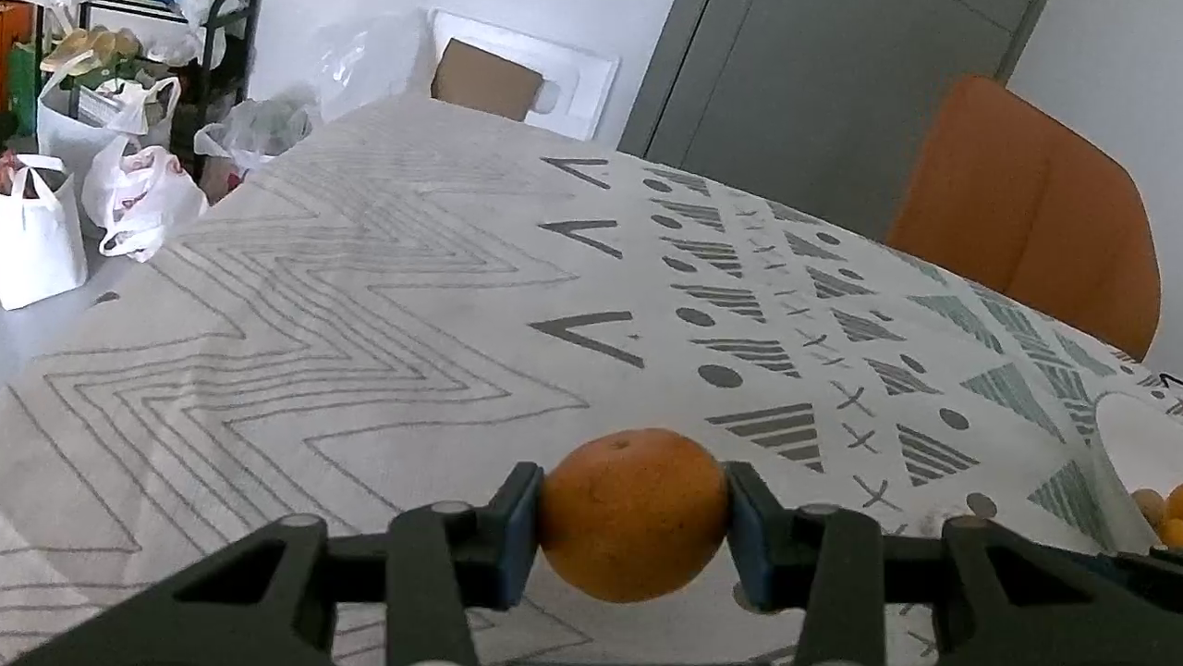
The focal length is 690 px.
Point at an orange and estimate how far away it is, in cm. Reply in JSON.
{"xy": [631, 517], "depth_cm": 11.9}
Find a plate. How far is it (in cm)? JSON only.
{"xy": [1140, 447], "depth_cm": 32.4}
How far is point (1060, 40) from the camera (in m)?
1.32
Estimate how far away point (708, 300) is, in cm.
30.9
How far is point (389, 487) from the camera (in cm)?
16.8
